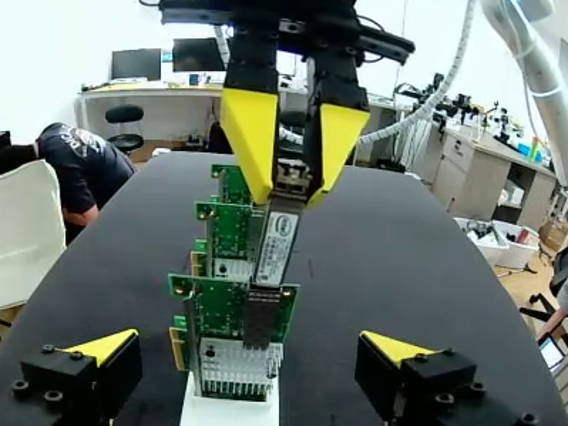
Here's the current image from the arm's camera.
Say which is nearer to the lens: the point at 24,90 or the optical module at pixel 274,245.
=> The optical module at pixel 274,245
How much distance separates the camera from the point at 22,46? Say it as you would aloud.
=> Fifty inches
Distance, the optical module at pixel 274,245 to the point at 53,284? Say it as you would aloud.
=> Thirteen inches
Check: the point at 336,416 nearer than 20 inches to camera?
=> Yes
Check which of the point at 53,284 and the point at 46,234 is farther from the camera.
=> The point at 46,234
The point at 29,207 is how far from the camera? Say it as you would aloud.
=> Thirty-two inches
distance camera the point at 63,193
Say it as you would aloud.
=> Thirty-four inches
